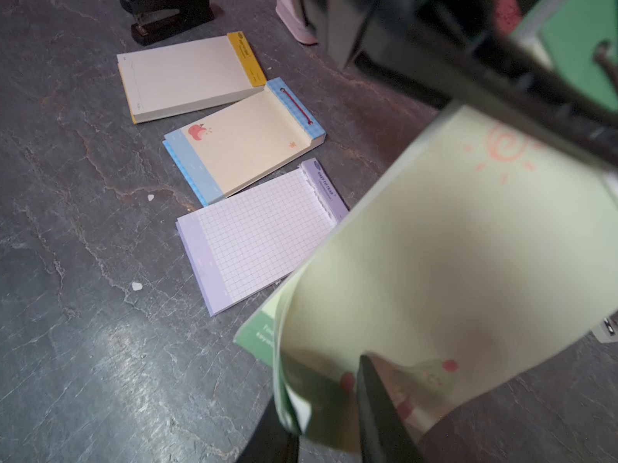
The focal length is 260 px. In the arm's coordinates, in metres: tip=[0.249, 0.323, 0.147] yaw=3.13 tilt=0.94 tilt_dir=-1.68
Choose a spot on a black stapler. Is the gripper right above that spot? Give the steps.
Black stapler: pixel (163, 17)
Where the gripper would land: (326, 374)
Gap right in the image: about -0.196 m
Gap up in the image: about 0.366 m
Image right, in the arm's axes = (cos(yaw), sin(yaw)) = (cos(3.13), sin(3.13)) = (-1.000, 0.012)
Image up, in the arm's axes = (-sin(yaw), cos(yaw)) = (-0.012, -1.000)
Move = gap right * image right + gap up * image up = -0.196 * (-1.000, 0.012) + 0.366 * (-0.012, -1.000) = (0.192, -0.368) m
New position = tip + move = (0.249, 0.323) + (0.192, -0.368) = (0.441, -0.045) m
Distance to move = sqrt(0.192^2 + (-0.368)^2) = 0.415 m
Lined up (within 0.02 m)? 0.415 >= 0.02, so no
